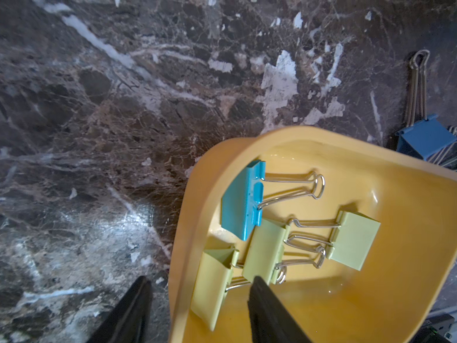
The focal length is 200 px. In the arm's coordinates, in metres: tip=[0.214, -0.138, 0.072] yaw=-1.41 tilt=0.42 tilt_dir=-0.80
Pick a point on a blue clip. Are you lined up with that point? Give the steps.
Blue clip: at (424, 139)
Going straight down, the gripper lands at: (173, 227)
Error right in the picture ≈ 0.254 m
Error up in the picture ≈ 0.057 m
Picture right, in the arm's axes = (cos(yaw), sin(yaw)) = (cos(-1.41), sin(-1.41)) = (0.160, -0.987)
Picture up, in the arm's axes = (-sin(yaw), cos(yaw)) = (0.987, 0.160)
Move = error right × picture right + error up × picture up = 0.254 × (0.160, -0.987) + 0.057 × (0.987, 0.160) = (0.097, -0.242) m
New position = tip + move = (0.214, -0.138) + (0.097, -0.242) = (0.311, -0.380) m
Length of the move = √(0.097² + (-0.242)²) = 0.261 m
Lined up (within 0.02 m)? 0.261 ≥ 0.02, so no
